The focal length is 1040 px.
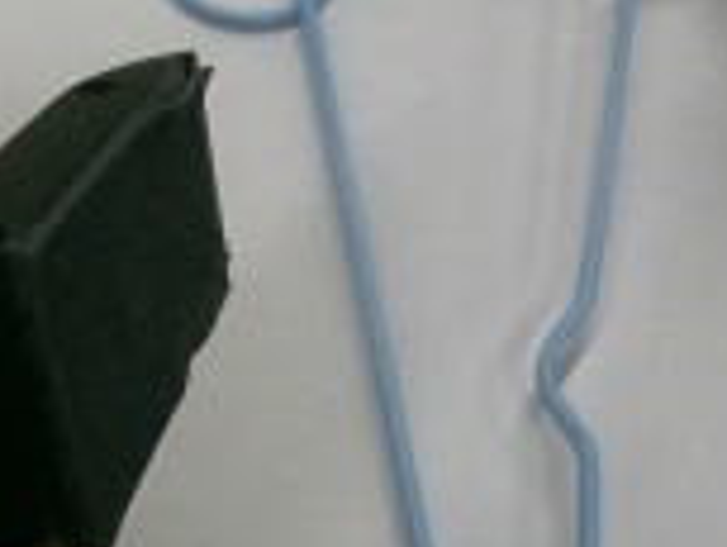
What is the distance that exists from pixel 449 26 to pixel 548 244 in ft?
0.24

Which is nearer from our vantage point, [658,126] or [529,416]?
[529,416]

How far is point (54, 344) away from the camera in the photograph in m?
0.08

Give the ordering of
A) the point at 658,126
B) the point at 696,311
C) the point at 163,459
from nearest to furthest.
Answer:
the point at 163,459
the point at 696,311
the point at 658,126

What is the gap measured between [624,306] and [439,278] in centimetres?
4.8

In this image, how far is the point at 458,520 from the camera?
226mm

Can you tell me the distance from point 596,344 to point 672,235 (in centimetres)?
4.1

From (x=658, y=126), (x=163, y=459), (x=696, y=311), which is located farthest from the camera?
(x=658, y=126)

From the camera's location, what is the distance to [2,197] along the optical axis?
84mm

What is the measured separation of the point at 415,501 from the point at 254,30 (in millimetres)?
136

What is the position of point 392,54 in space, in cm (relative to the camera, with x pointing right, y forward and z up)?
(0.9, 28.6, 6.1)

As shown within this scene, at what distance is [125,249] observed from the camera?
9.1cm

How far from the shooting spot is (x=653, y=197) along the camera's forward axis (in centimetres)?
27.2

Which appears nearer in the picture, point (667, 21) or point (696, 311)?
point (696, 311)

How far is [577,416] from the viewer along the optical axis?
23.9 cm

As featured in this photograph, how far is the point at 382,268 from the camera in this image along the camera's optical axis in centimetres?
25.4

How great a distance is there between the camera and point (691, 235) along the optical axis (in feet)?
0.88

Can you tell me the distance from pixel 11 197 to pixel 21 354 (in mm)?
13

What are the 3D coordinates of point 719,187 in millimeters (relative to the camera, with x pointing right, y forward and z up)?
(99, 276, 24)

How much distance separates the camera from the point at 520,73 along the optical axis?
28.8cm

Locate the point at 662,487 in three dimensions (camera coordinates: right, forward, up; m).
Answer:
(0.070, 0.233, -0.049)

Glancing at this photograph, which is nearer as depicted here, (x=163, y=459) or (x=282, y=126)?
(x=163, y=459)

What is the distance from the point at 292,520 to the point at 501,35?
0.15 metres
